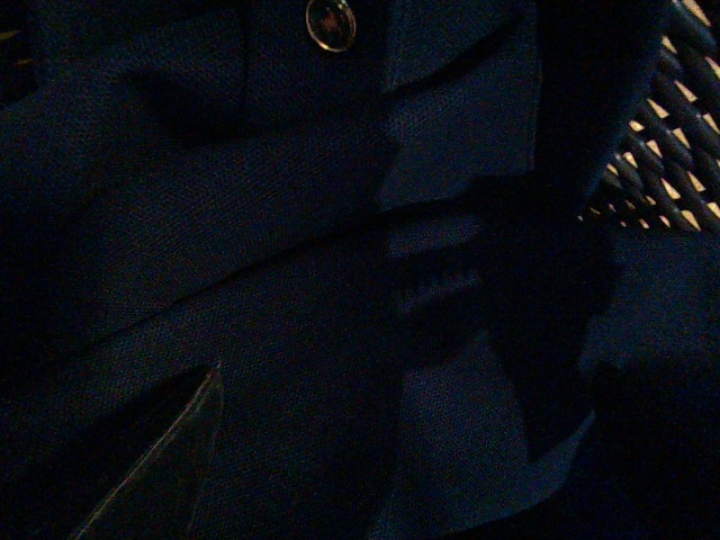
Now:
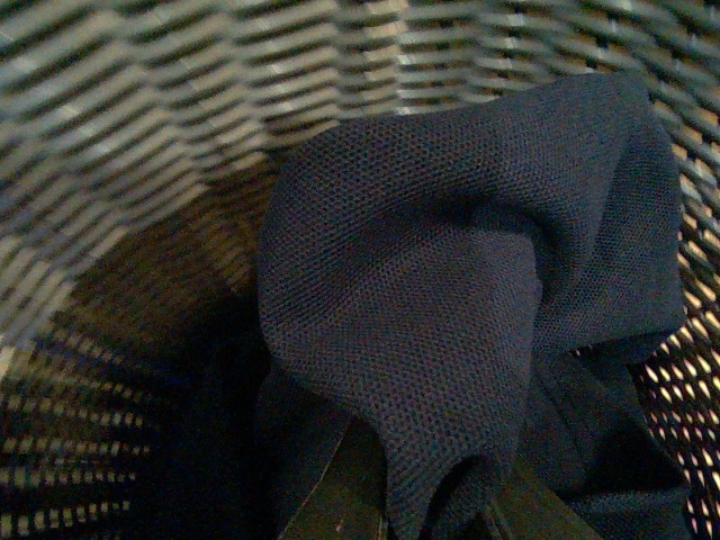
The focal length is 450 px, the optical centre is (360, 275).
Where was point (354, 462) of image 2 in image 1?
on the gripper
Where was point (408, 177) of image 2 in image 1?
moved
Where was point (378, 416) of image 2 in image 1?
on the gripper
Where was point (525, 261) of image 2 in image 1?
moved
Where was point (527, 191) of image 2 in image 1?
moved
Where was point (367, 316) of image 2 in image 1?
moved
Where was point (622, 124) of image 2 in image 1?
moved
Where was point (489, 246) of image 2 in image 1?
moved
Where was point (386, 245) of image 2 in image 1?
moved
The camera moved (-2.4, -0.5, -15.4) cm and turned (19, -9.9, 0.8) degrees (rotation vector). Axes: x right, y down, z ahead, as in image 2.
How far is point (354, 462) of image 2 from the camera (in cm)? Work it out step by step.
Same point in image 1: it moves with the camera, so can't triangulate
Depth by eye ≈ 6.8 cm
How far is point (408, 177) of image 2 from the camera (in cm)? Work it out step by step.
Same point in image 1: it moved, so can't triangulate
Depth by eye ≈ 7.5 cm
